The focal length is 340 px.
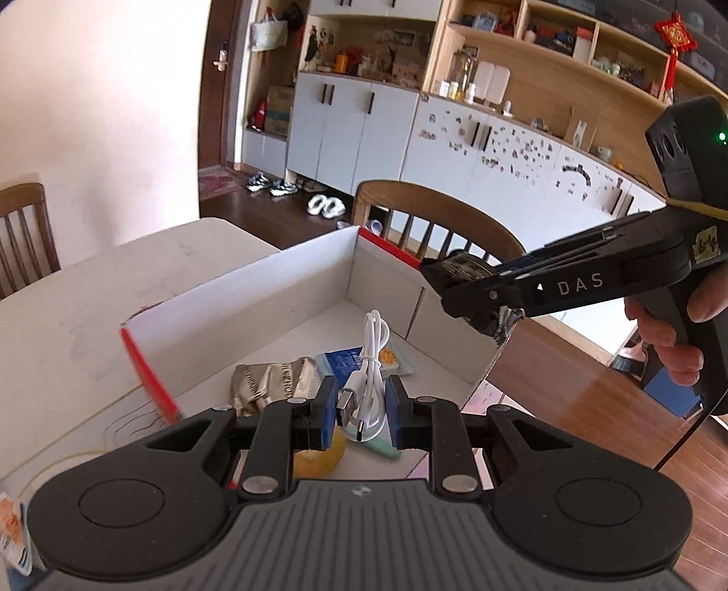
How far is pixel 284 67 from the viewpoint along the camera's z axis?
227.0cm

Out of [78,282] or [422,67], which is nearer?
[78,282]

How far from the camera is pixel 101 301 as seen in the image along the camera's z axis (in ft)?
1.174

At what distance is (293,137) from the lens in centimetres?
233.5

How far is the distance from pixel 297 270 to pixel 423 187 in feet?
1.775

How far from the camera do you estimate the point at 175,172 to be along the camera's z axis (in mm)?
1054

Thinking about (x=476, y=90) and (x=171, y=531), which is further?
(x=476, y=90)

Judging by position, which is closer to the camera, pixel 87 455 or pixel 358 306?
pixel 87 455

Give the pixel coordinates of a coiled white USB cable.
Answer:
[369, 364]

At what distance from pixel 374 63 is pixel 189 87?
158.8 centimetres

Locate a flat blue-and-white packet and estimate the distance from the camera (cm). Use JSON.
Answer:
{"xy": [339, 364], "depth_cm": 34.3}

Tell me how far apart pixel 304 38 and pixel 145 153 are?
5.603ft

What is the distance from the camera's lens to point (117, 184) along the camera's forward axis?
883 mm

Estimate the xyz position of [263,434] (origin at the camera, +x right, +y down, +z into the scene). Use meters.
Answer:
(-0.024, 0.033, 0.079)

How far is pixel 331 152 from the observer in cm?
219.5

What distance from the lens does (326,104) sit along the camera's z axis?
6.700 feet

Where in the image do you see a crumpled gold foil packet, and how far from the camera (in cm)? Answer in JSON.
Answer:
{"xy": [273, 382], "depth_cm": 27.1}

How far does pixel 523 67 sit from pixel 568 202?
2.853 feet

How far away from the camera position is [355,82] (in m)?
1.851

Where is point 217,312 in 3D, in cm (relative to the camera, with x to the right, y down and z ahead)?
(-12.5, 0.8, 28.4)
